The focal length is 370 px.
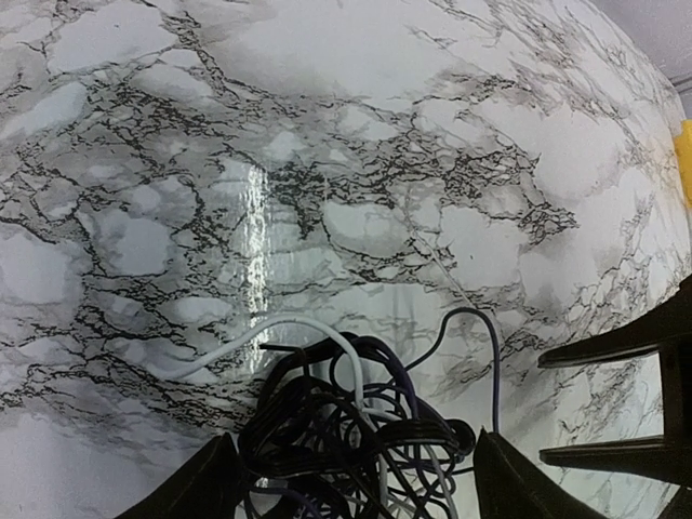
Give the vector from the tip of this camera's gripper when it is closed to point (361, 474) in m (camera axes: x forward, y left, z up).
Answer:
(0.002, -0.002, -0.007)

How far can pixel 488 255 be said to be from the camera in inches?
7.07

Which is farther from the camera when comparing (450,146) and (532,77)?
(532,77)

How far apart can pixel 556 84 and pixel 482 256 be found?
0.577 feet

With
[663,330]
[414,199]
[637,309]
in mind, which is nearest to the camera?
[663,330]

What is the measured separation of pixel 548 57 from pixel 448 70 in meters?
0.132

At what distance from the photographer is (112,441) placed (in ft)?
0.340

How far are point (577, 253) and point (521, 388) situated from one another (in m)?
0.102

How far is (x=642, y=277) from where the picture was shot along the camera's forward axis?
26.5 cm

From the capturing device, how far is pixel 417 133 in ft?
0.555

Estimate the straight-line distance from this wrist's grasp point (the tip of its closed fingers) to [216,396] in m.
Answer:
0.059

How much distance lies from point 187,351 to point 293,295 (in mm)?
45

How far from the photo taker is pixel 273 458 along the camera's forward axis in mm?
100

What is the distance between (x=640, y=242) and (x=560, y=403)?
18.8cm

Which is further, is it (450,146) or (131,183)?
(450,146)

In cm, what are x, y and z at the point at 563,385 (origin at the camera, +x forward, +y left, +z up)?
(20.0, -13.6, -7.6)

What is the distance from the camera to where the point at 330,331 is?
0.130 meters

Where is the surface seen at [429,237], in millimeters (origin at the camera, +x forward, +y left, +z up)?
(165, -35, 14)

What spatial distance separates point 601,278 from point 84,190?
12.23 inches

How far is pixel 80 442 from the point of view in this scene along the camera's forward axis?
0.098 m

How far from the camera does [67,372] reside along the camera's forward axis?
100 mm

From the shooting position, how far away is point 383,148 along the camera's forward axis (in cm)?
16.0

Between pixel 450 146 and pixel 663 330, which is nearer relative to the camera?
pixel 663 330

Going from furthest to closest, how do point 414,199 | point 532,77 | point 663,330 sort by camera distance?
point 532,77
point 414,199
point 663,330

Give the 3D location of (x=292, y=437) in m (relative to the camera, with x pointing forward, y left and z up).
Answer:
(0.110, 0.020, -0.056)

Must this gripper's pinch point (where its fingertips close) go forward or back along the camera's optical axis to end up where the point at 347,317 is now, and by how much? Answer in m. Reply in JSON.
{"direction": "forward", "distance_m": 0.053}

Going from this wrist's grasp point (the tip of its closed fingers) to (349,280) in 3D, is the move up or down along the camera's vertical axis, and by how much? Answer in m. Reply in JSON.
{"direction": "up", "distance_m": 0.047}
